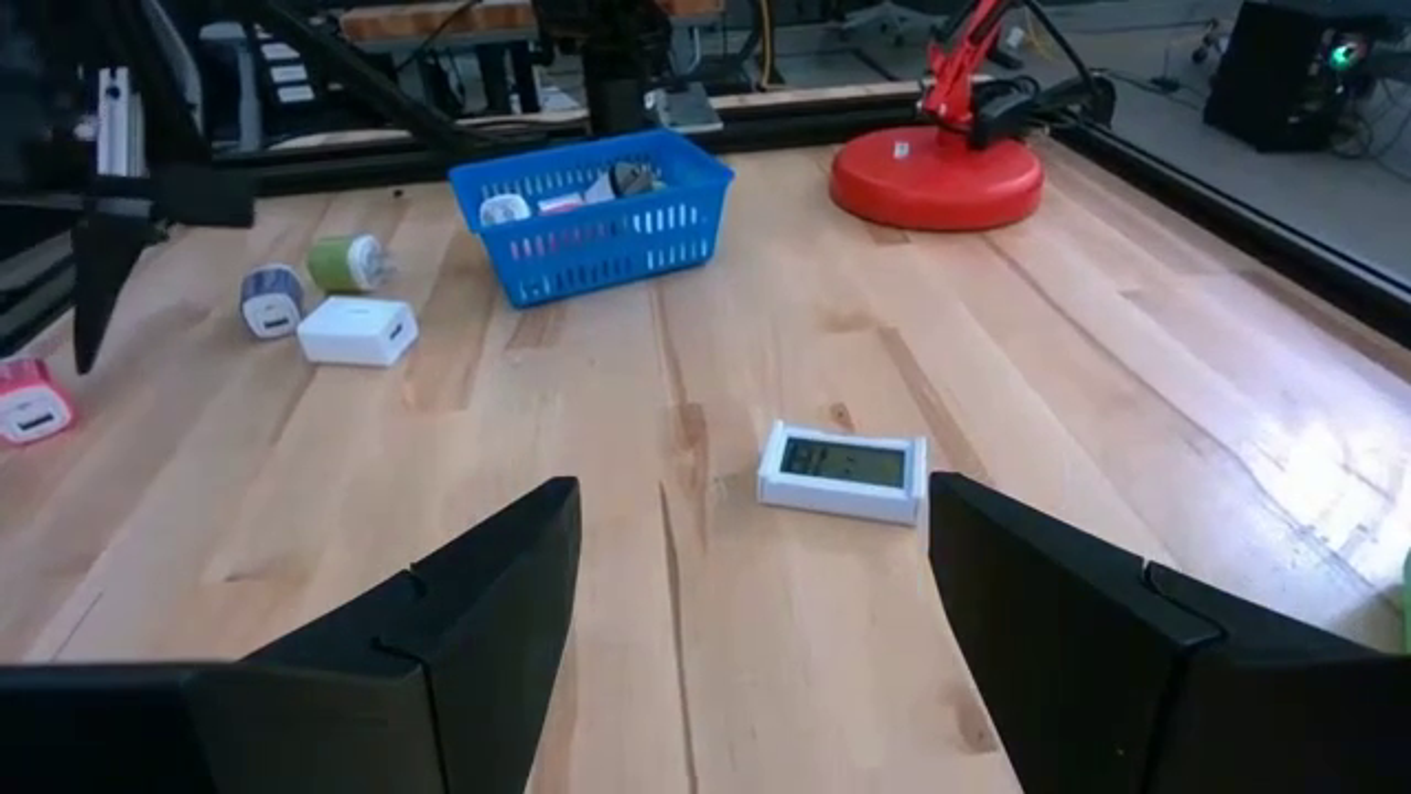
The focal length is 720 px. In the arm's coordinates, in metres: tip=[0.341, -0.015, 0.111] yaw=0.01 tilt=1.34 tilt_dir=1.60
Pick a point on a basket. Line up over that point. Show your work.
Basket: pixel (620, 241)
Spot straight below the gripper: below the image
Offset right in the image ≈ -0.063 m
Offset up in the image ≈ 0.307 m
Image right, in the arm's axes = (cos(yaw), sin(yaw)) = (cos(0.01), sin(0.01)) = (1.000, 0.010)
Image up, in the arm's axes = (-sin(yaw), cos(yaw)) = (-0.010, 1.000)
Move = offset right × image right + offset up × image up = -0.063 × (1.000, 0.010) + 0.307 × (-0.010, 1.000) = (-0.066, 0.306) m
Target = tip + move = (0.341, -0.015) + (-0.066, 0.306) = (0.275, 0.291) m
Distance to move = √((-0.066)² + 0.306²) = 0.313 m
Lined up before the move (within 0.02 m)? 0.313 ≥ 0.02, so no
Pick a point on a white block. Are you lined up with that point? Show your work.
White block: pixel (360, 331)
Spot straight below the gripper: below the image
Offset right in the image ≈ -0.193 m
Offset up in the image ≈ 0.242 m
Image right, in the arm's axes = (cos(yaw), sin(yaw)) = (cos(0.01), sin(0.01)) = (1.000, 0.010)
Image up, in the arm's axes = (-sin(yaw), cos(yaw)) = (-0.010, 1.000)
Move = offset right × image right + offset up × image up = -0.193 × (1.000, 0.010) + 0.242 × (-0.010, 1.000) = (-0.195, 0.240) m
Target = tip + move = (0.341, -0.015) + (-0.195, 0.240) = (0.146, 0.225) m
Distance to move = √((-0.195)² + 0.240²) = 0.309 m
Lined up (within 0.02 m)? 0.309 ≥ 0.02, so no
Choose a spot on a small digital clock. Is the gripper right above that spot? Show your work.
Small digital clock: pixel (849, 475)
Spot straight below the gripper: below the image
Offset right in the image ≈ 0.037 m
Offset up in the image ≈ 0.130 m
Image right, in the arm's axes = (cos(yaw), sin(yaw)) = (cos(0.01), sin(0.01)) = (1.000, 0.010)
Image up, in the arm's axes = (-sin(yaw), cos(yaw)) = (-0.010, 1.000)
Move = offset right × image right + offset up × image up = 0.037 × (1.000, 0.010) + 0.130 × (-0.010, 1.000) = (0.036, 0.130) m
Target = tip + move = (0.341, -0.015) + (0.036, 0.130) = (0.377, 0.115) m
Distance to move = √(0.036² + 0.130²) = 0.135 m
Lined up (within 0.02 m)? 0.135 ≥ 0.02, so no
